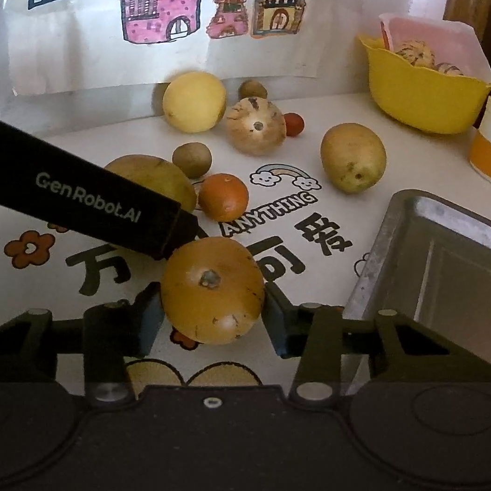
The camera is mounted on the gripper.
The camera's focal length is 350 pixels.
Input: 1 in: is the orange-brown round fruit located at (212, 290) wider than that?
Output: Yep.
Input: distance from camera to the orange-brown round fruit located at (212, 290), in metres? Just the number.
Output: 0.119
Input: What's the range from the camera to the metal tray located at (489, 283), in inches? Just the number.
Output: 7.7
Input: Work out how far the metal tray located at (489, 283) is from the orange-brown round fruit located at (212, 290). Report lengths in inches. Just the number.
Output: 8.8
